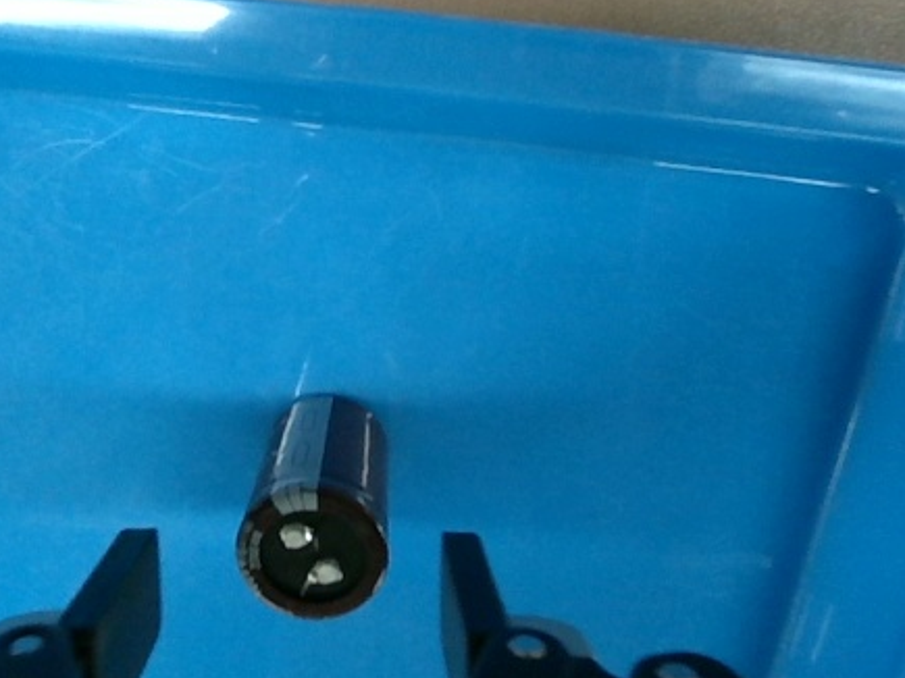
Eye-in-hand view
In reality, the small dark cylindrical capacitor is 0.026 m wide.
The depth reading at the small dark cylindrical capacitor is 0.154 m.
